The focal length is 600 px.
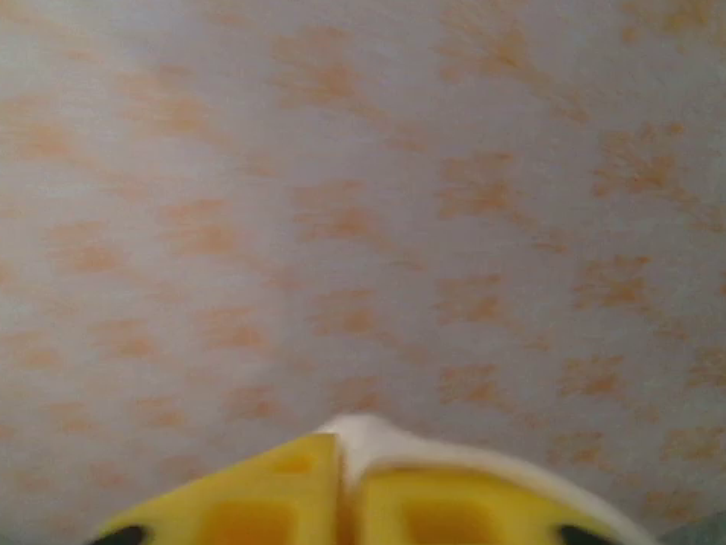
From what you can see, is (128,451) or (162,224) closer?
(162,224)

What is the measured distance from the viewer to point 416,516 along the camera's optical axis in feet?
0.240

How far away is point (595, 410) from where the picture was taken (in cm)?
48.8

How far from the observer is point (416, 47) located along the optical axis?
31.0 centimetres

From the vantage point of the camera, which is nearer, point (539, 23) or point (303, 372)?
point (539, 23)

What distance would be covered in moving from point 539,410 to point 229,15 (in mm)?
377

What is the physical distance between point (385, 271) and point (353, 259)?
0.024m

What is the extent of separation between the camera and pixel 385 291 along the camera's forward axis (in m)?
0.425

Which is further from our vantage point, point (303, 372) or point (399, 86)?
point (303, 372)

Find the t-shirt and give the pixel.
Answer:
[464,463]

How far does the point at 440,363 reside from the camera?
46.7 cm

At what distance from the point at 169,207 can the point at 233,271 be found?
0.212 feet

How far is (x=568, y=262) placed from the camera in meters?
0.395

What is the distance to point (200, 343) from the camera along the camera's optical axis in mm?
474

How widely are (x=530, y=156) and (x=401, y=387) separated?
0.226 metres

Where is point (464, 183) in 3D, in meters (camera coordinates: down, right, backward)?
(-0.055, 0.062, -0.362)

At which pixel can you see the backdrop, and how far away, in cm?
(312,151), 35.5 cm

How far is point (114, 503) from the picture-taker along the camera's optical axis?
2.148 ft

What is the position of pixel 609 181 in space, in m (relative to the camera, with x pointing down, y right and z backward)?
(-0.054, 0.147, -0.354)
